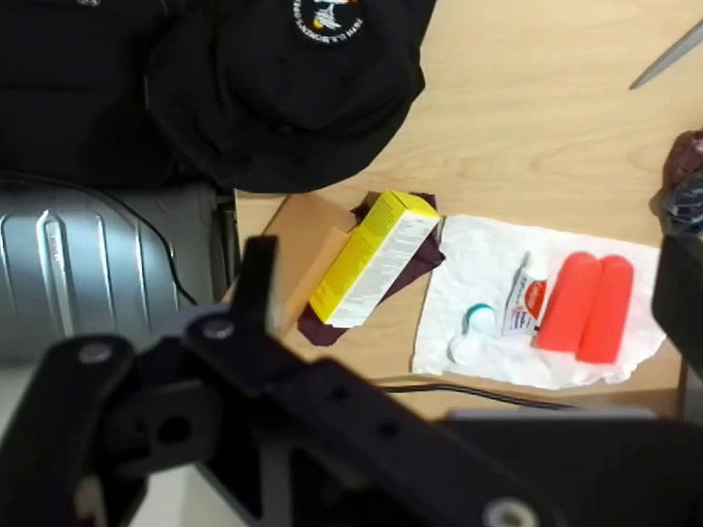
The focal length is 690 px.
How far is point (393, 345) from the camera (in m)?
0.699
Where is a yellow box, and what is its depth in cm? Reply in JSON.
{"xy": [373, 259], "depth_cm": 59.3}
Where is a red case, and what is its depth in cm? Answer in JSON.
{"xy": [585, 307], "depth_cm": 69.1}
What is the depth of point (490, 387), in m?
0.728
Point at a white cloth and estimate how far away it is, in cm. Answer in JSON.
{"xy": [480, 259], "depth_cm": 67.1}
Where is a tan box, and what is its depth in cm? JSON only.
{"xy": [311, 237], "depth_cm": 59.2}
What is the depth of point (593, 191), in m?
0.661
